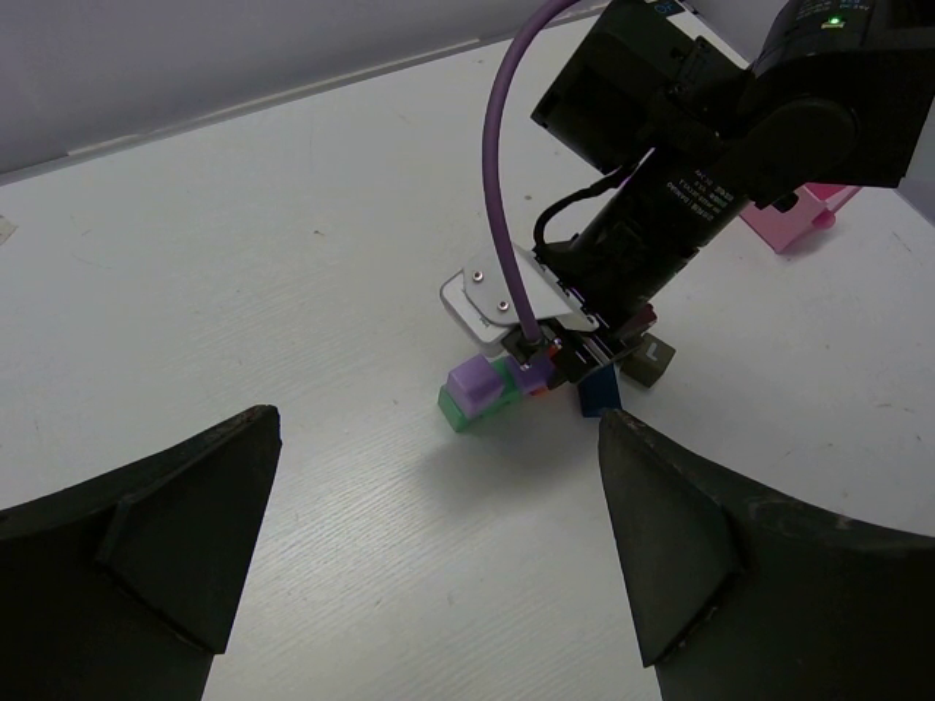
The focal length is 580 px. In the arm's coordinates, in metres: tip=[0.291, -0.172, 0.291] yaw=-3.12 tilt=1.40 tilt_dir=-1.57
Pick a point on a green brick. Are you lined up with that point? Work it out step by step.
Green brick: pixel (468, 416)
Where the gripper would land, going straight down: (392, 581)
Error right in the image ≈ 0.045 m
Error up in the image ≈ 0.108 m
Image right, in the arm's axes = (cos(yaw), sin(yaw)) = (cos(-3.12), sin(-3.12)) = (-1.000, -0.022)
Image up, in the arm's axes = (-sin(yaw), cos(yaw)) = (0.022, -1.000)
Move = error right × image right + error up × image up = 0.045 × (-1.000, -0.022) + 0.108 × (0.022, -1.000) = (-0.043, -0.109) m
New position = tip + move = (0.291, -0.172) + (-0.043, -0.109) = (0.248, -0.281) m
Length of the move = √((-0.043)² + (-0.109)²) = 0.117 m
Lined up (within 0.02 m)? 0.117 ≥ 0.02, so no
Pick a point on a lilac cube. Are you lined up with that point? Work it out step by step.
Lilac cube: pixel (475, 383)
Where the gripper would land, going straight down: (392, 581)
Error right in the image ≈ 0.047 m
Error up in the image ≈ 0.123 m
Image right, in the arm's axes = (cos(yaw), sin(yaw)) = (cos(-3.12), sin(-3.12)) = (-1.000, -0.022)
Image up, in the arm's axes = (-sin(yaw), cos(yaw)) = (0.022, -1.000)
Move = error right × image right + error up × image up = 0.047 × (-1.000, -0.022) + 0.123 × (0.022, -1.000) = (-0.044, -0.124) m
New position = tip + move = (0.291, -0.172) + (-0.044, -0.124) = (0.247, -0.296) m
Length of the move = √((-0.044)² + (-0.124)²) = 0.132 m
Lined up (within 0.02 m)? 0.132 ≥ 0.02, so no
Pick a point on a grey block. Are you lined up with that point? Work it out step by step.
Grey block: pixel (653, 361)
Where the gripper would land, going straight down: (392, 581)
Error right in the image ≈ 0.198 m
Error up in the image ≈ 0.168 m
Image right, in the arm's axes = (cos(yaw), sin(yaw)) = (cos(-3.12), sin(-3.12)) = (-1.000, -0.022)
Image up, in the arm's axes = (-sin(yaw), cos(yaw)) = (0.022, -1.000)
Move = error right × image right + error up × image up = 0.198 × (-1.000, -0.022) + 0.168 × (0.022, -1.000) = (-0.194, -0.172) m
New position = tip + move = (0.291, -0.172) + (-0.194, -0.172) = (0.097, -0.344) m
Length of the move = √((-0.194)² + (-0.172)²) = 0.259 m
Lined up (within 0.02 m)? 0.259 ≥ 0.02, so no
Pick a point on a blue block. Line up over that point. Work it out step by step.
Blue block: pixel (599, 392)
Where the gripper would land, going straight down: (392, 581)
Error right in the image ≈ 0.155 m
Error up in the image ≈ 0.145 m
Image right, in the arm's axes = (cos(yaw), sin(yaw)) = (cos(-3.12), sin(-3.12)) = (-1.000, -0.022)
Image up, in the arm's axes = (-sin(yaw), cos(yaw)) = (0.022, -1.000)
Move = error right × image right + error up × image up = 0.155 × (-1.000, -0.022) + 0.145 × (0.022, -1.000) = (-0.152, -0.148) m
New position = tip + move = (0.291, -0.172) + (-0.152, -0.148) = (0.139, -0.320) m
Length of the move = √((-0.152)² + (-0.148)²) = 0.212 m
Lined up before moving (within 0.02 m)? 0.212 ≥ 0.02, so no
